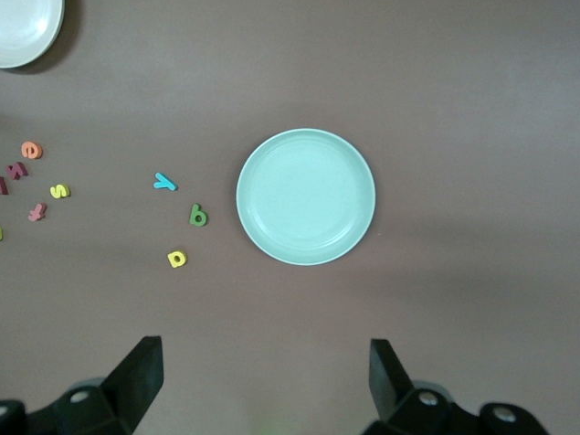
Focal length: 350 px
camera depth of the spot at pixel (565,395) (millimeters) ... 572
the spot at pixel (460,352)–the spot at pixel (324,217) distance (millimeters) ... 318
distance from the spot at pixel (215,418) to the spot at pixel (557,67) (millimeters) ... 769
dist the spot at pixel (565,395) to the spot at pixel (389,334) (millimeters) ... 308
